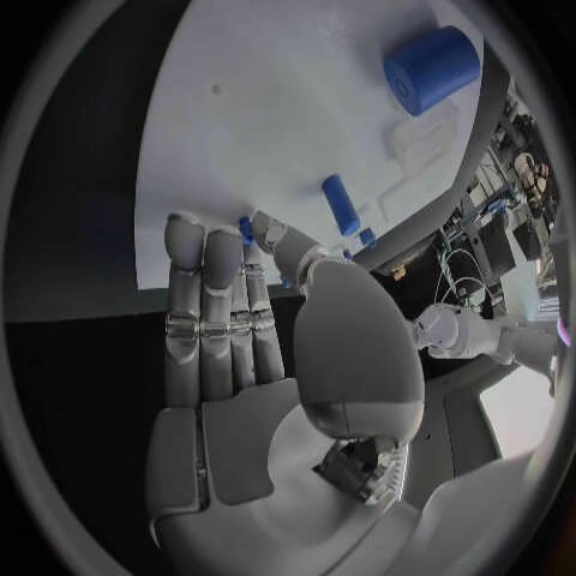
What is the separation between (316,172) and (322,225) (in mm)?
80

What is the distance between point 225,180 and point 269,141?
33 mm

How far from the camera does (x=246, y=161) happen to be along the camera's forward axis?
0.275 feet

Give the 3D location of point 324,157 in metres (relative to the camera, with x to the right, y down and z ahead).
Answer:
(0.030, -0.077, 0.103)

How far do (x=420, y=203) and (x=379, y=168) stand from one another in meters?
0.189

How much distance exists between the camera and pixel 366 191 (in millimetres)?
156

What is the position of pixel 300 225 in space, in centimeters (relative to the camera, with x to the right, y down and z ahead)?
(1.9, -5.5, 17.2)

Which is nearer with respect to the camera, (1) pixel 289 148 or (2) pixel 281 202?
(1) pixel 289 148

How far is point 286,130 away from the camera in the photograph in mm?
76

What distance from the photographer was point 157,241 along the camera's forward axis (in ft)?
0.340

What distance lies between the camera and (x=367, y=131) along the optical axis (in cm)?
8.9

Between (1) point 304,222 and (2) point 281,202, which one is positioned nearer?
(2) point 281,202

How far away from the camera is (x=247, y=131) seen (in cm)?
6.8

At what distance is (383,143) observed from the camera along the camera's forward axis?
10.1cm

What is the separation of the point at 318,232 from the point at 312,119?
131 mm

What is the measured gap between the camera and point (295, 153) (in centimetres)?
9.2

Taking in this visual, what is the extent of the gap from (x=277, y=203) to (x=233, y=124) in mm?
69

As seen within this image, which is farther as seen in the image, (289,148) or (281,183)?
(281,183)

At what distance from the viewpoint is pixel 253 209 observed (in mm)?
120

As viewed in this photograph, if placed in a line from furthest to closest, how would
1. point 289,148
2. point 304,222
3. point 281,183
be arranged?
point 304,222, point 281,183, point 289,148

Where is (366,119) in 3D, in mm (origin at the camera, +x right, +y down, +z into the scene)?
(58, -94, 80)

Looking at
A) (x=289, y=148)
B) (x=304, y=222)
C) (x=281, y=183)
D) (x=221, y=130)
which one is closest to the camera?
(x=221, y=130)
